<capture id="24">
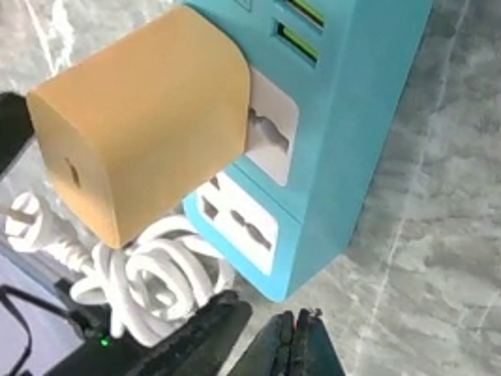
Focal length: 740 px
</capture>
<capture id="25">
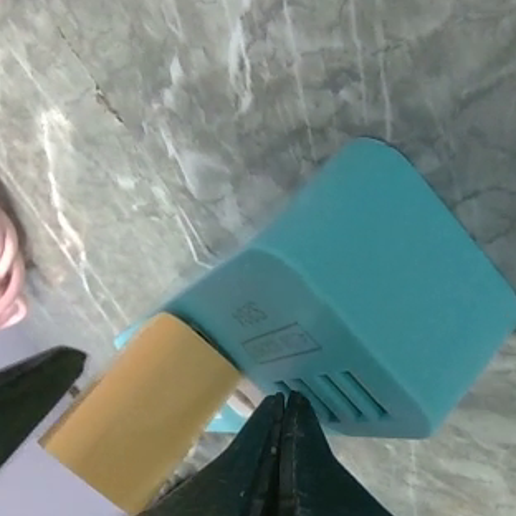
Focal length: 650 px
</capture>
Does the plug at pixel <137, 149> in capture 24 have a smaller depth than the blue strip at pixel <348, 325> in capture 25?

No.

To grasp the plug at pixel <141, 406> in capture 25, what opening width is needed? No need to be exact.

27mm.

